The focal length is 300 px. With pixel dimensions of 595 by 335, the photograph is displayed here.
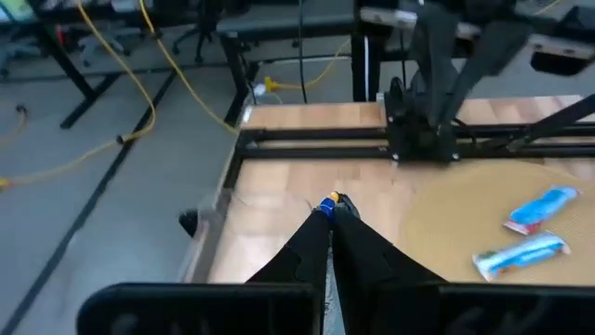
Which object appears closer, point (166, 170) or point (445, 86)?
point (445, 86)

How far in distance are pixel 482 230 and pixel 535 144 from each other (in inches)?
8.45

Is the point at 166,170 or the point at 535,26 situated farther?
the point at 166,170

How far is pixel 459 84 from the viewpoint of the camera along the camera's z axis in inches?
8.63

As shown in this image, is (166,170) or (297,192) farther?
(166,170)

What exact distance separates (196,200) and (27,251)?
929mm

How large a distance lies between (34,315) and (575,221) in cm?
196.6

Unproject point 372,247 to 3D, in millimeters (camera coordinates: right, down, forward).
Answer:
(18, 19, 73)

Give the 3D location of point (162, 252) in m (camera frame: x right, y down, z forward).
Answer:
(-0.686, 0.406, 1.489)

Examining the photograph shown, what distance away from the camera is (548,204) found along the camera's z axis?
0.454 meters

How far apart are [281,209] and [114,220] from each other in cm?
150.5

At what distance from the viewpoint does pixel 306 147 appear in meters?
0.620

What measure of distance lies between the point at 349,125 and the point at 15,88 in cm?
352.1

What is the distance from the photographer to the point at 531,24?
0.681ft

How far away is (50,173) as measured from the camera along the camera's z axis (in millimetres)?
1962

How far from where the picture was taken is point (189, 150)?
1.936m

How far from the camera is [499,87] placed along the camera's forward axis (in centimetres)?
184.3

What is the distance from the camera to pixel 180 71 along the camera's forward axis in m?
2.555

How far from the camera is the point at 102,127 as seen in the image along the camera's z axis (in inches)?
86.96

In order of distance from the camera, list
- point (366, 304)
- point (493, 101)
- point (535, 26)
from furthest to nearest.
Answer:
1. point (493, 101)
2. point (535, 26)
3. point (366, 304)

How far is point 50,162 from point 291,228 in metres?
2.271

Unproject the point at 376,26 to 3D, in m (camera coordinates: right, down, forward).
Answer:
(0.070, -0.131, 0.272)

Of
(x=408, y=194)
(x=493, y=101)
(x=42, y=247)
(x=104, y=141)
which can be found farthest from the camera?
(x=104, y=141)
